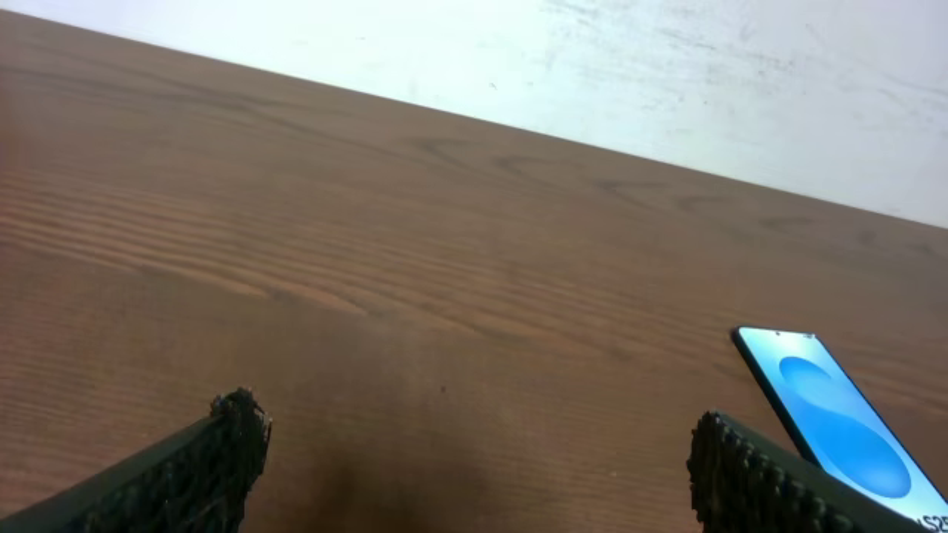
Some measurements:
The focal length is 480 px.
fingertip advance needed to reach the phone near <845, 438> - 15 centimetres
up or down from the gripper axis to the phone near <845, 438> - Down
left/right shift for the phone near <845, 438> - Right: 23 centimetres
